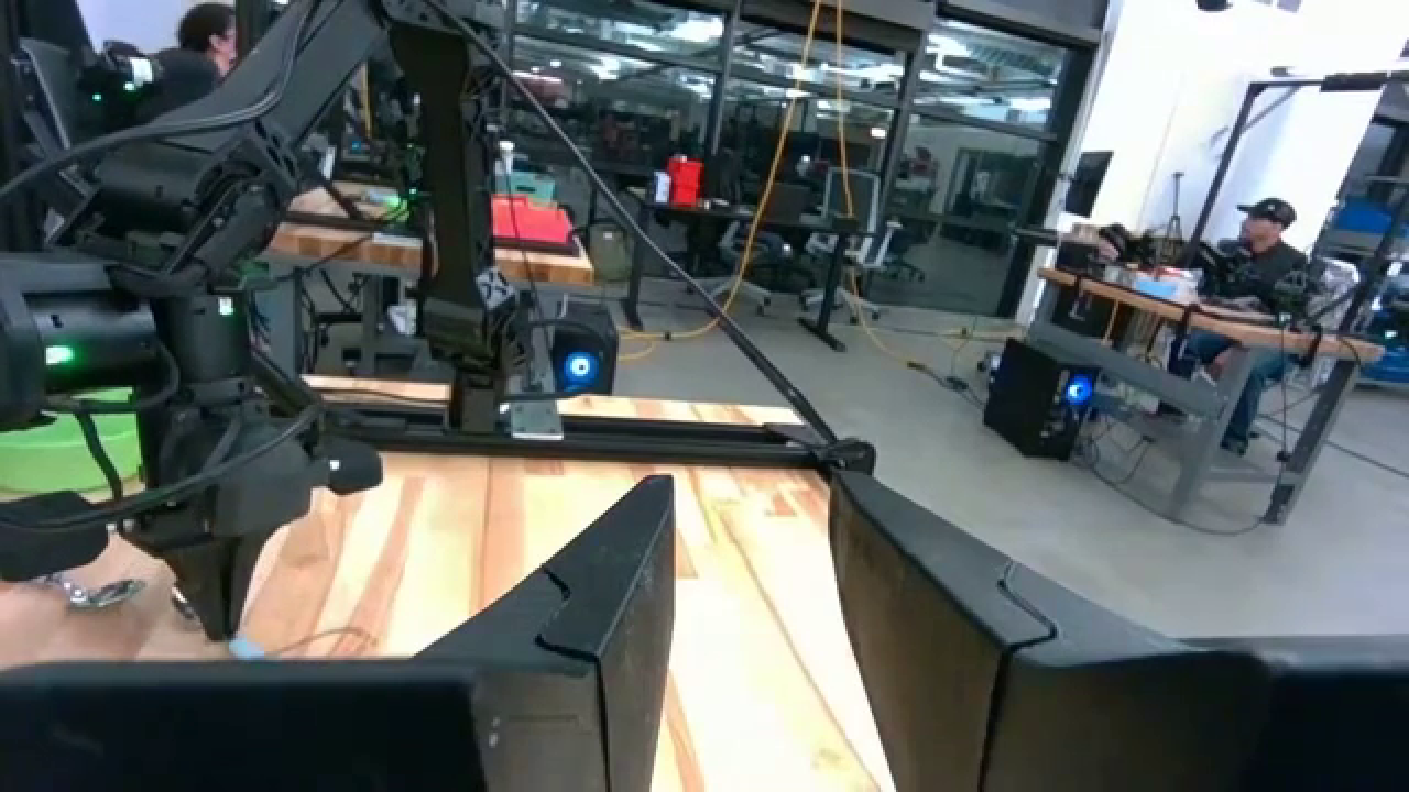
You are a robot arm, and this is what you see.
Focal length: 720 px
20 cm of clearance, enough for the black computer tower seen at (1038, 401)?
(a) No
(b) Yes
(a)
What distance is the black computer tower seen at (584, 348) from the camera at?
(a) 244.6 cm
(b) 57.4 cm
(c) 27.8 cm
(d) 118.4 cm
(a)
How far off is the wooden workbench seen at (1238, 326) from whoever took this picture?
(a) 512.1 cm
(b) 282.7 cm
(b)
